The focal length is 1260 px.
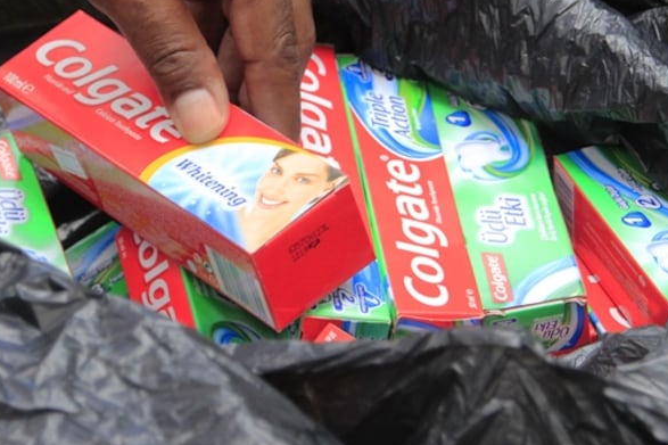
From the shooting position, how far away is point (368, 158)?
3.00ft

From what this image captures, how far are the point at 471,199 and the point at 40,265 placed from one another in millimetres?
387

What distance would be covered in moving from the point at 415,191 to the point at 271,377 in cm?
32

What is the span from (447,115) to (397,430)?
0.41m

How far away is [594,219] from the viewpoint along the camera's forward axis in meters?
0.91

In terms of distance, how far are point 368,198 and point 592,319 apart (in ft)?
0.56

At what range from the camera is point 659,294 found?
837mm

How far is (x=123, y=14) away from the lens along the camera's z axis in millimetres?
789

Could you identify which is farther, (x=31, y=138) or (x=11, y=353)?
(x=31, y=138)

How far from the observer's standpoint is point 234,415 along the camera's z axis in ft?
1.84

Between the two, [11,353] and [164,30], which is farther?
[164,30]

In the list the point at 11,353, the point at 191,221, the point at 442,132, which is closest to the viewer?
the point at 11,353

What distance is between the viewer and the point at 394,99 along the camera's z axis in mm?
983

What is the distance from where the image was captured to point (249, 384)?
576 millimetres

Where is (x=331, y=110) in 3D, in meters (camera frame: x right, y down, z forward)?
(0.00, -0.08, 0.94)

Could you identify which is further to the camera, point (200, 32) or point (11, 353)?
point (200, 32)

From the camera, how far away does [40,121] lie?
2.73ft

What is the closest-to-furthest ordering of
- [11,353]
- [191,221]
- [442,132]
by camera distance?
[11,353], [191,221], [442,132]

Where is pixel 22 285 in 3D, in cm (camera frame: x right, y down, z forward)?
(-15, 3, 61)

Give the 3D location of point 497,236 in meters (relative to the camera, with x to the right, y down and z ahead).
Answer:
(0.11, 0.01, 0.89)

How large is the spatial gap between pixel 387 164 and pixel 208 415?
39 cm

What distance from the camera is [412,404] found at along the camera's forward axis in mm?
621

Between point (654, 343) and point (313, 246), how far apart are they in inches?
7.9
